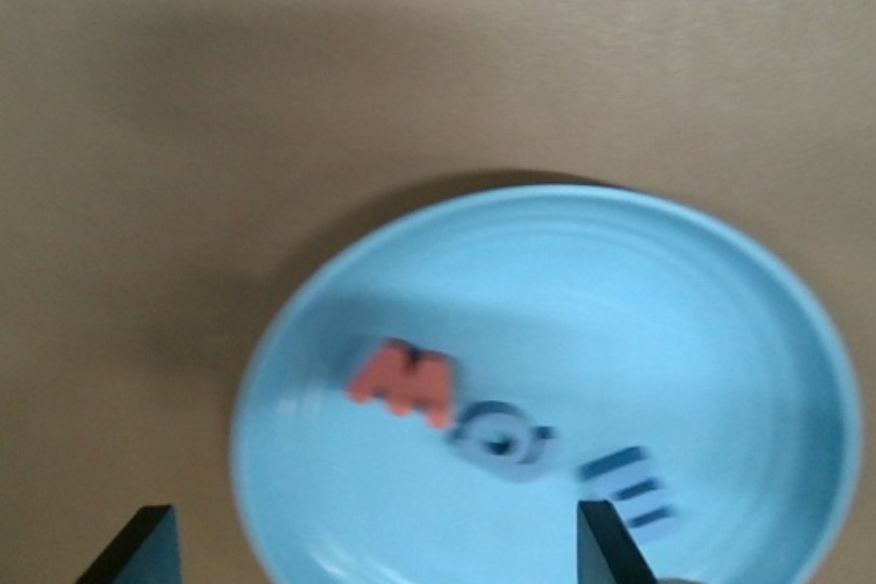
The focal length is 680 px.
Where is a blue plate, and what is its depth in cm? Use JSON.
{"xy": [612, 315], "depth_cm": 21.5}
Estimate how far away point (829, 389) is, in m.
0.203
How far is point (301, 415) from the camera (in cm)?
22.4
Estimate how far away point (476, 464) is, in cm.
22.9
